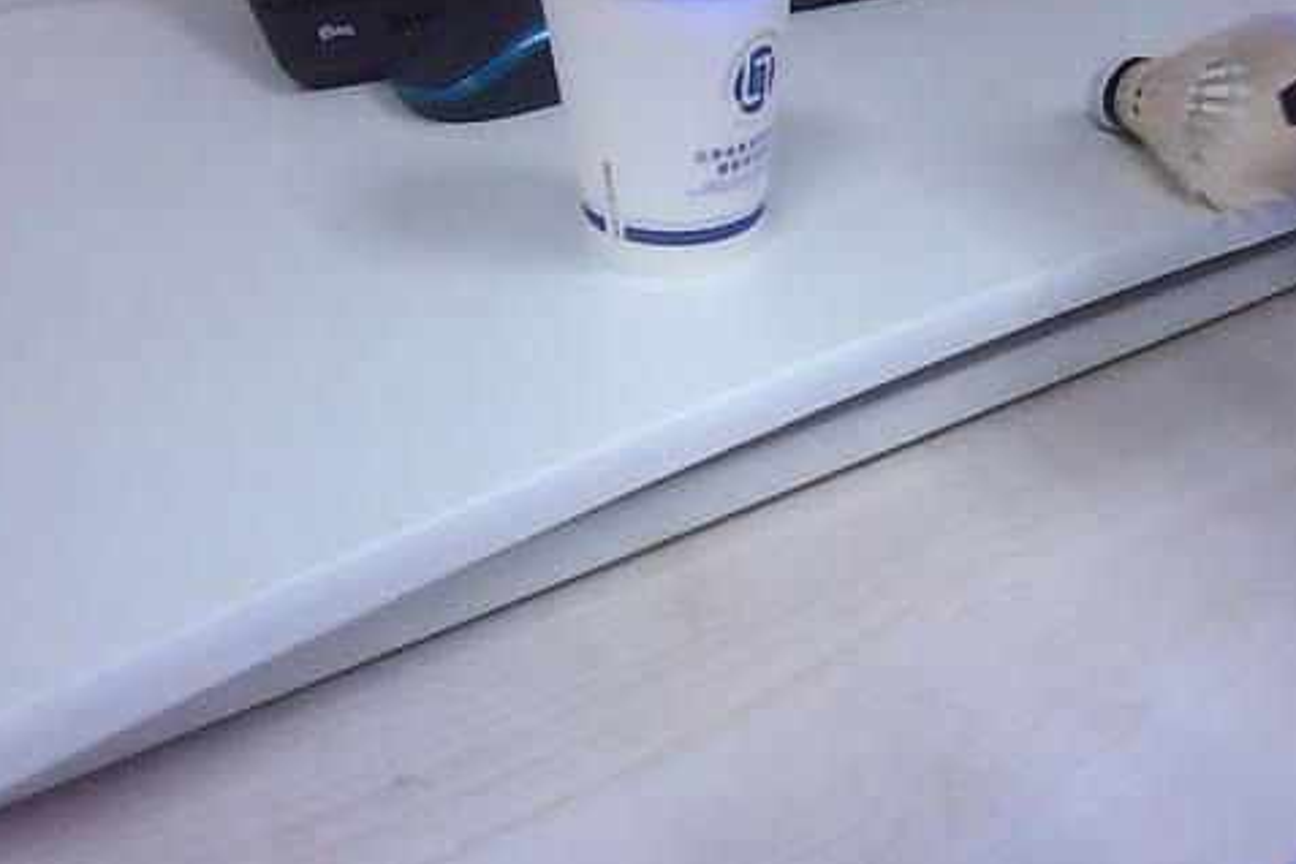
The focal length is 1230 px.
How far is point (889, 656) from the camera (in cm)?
30.1
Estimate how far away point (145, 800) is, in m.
0.265
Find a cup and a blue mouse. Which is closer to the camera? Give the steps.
Cup: pixel (672, 82), depth: about 31.6 cm
Blue mouse: pixel (482, 61), depth: about 43.7 cm
Depths: 31.6 < 43.7
Answer: cup
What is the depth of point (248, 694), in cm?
27.4
